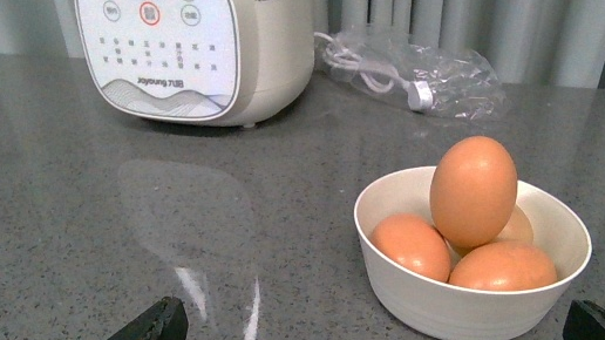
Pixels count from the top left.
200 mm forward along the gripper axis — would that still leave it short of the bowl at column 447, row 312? No.
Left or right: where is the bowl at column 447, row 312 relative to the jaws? Easy: right.
